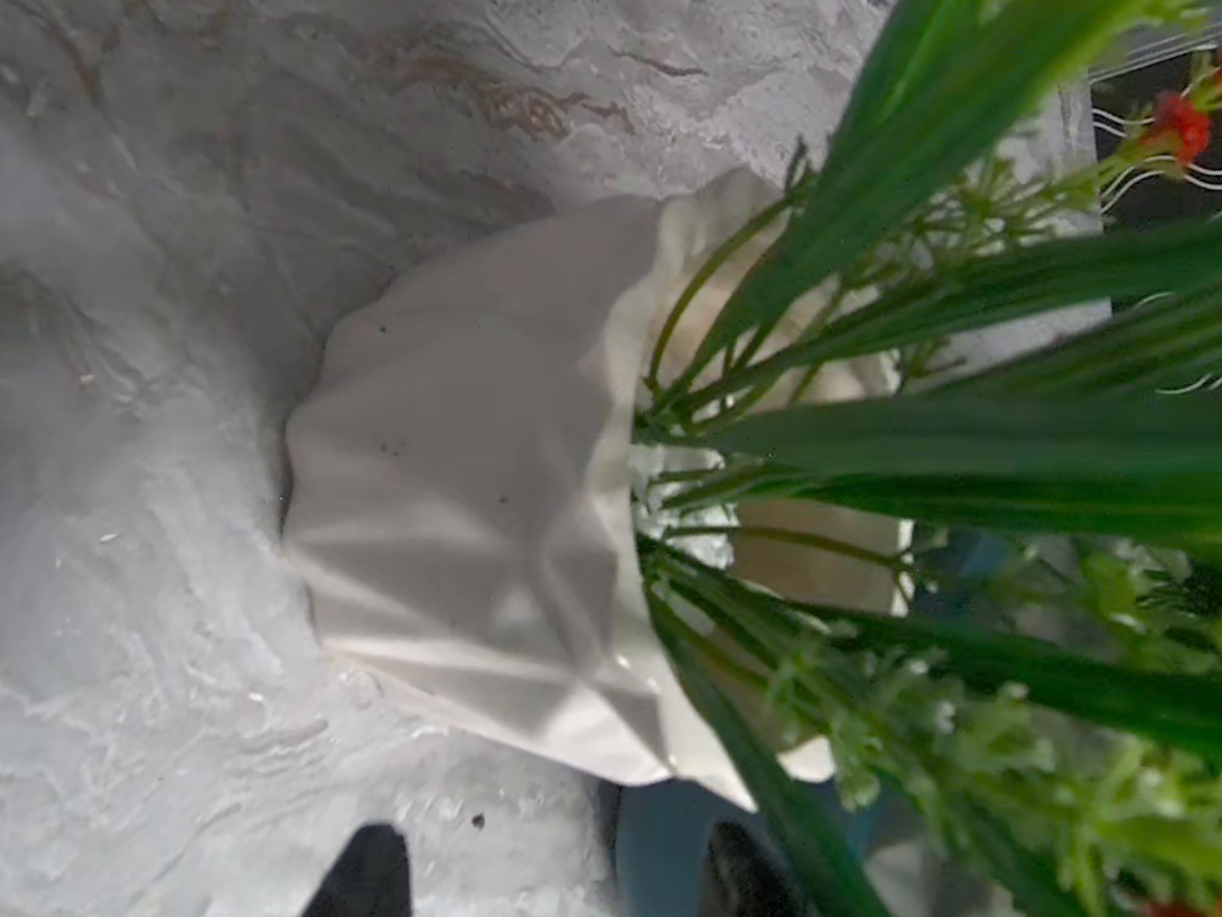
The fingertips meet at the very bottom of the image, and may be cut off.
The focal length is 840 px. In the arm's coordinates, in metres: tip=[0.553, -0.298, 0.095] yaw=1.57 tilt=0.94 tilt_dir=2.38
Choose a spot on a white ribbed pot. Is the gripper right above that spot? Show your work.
White ribbed pot: at (404, 509)
Where the gripper would land: (277, 765)
Gap right in the image ≈ 0.003 m
Gap up in the image ≈ 0.041 m
Image right, in the arm's axes = (cos(yaw), sin(yaw)) = (cos(1.57), sin(1.57)) = (0.001, 1.000)
Image up, in the arm's axes = (-sin(yaw), cos(yaw)) = (-1.000, 0.001)
Move = gap right × image right + gap up × image up = 0.003 × (0.001, 1.000) + 0.041 × (-1.000, 0.001) = (-0.041, 0.003) m
Target = tip + move = (0.553, -0.298) + (-0.041, 0.003) = (0.512, -0.295) m
Length of the move = √((-0.041)² + 0.003²) = 0.041 m
Lined up (within 0.02 m)? 0.041 ≥ 0.02, so no
